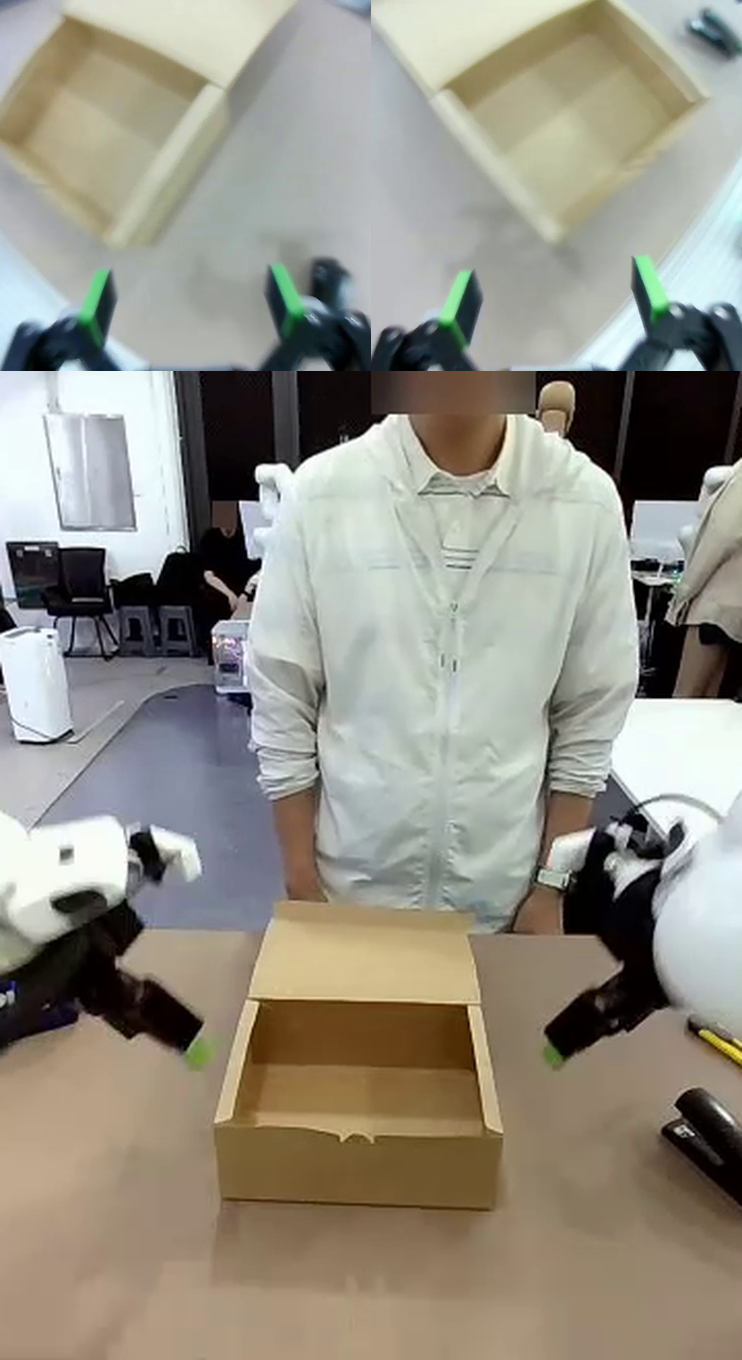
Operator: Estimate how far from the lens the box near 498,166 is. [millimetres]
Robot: ~250 mm
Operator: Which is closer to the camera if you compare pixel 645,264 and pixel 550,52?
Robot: pixel 645,264
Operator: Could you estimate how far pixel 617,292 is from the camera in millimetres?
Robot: ~348 mm
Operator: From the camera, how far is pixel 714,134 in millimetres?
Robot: ~423 mm
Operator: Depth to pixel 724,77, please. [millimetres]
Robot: ~453 mm
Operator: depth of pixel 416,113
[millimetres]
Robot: ~322 mm
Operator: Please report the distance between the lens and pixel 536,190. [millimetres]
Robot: ~343 mm
